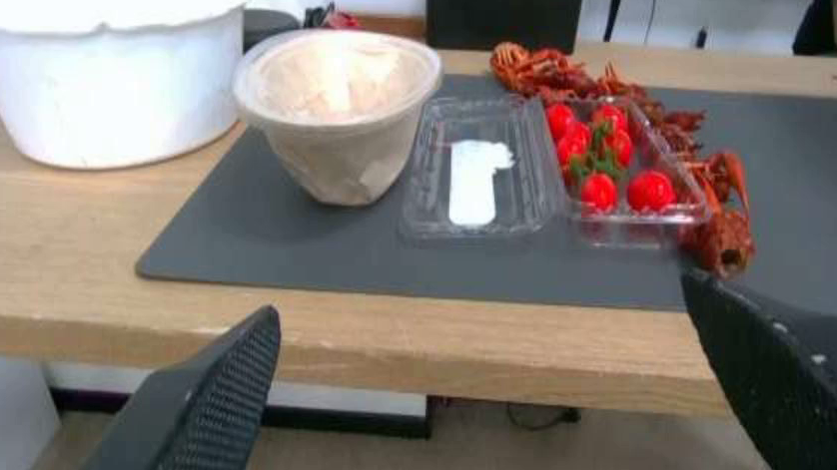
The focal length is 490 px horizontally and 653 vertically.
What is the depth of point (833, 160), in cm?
46.8
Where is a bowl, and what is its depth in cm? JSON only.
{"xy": [336, 99], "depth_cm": 43.3}
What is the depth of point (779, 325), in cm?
8.7
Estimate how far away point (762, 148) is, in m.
0.483
